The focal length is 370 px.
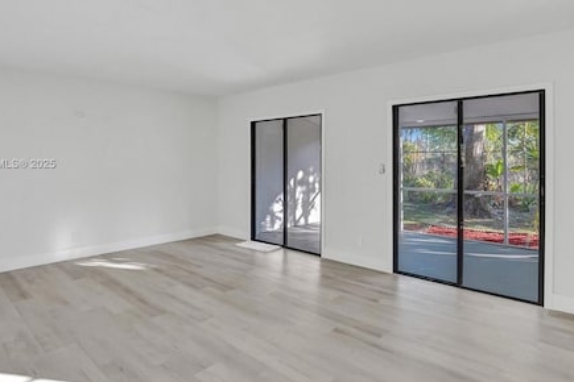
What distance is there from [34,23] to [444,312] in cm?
442

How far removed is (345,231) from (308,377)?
8.95 ft

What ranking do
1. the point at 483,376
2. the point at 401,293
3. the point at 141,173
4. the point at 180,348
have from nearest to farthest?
the point at 483,376 < the point at 180,348 < the point at 401,293 < the point at 141,173

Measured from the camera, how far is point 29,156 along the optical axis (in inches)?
196

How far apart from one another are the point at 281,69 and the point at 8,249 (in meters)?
4.13

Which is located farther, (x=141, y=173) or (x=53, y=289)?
(x=141, y=173)

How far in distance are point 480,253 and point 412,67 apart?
2.97 metres

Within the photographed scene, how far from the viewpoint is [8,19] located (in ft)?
10.2

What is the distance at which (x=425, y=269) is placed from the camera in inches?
177

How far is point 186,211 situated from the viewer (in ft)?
21.8

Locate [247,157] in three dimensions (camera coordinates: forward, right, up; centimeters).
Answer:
(648, -68, 62)

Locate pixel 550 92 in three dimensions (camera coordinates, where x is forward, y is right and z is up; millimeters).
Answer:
(3180, 2444, 913)

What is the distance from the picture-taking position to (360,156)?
4731mm

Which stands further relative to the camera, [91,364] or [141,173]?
[141,173]

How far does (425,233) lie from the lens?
530cm

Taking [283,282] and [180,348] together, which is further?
[283,282]

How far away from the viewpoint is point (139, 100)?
5.89m

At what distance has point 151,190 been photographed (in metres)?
6.15

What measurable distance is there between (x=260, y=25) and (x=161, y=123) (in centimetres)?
355

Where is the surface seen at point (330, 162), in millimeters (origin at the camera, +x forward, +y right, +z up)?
(5083, 623, 413)

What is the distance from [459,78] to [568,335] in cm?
256

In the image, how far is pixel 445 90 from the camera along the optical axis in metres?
3.90

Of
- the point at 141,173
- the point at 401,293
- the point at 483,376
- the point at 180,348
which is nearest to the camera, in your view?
the point at 483,376
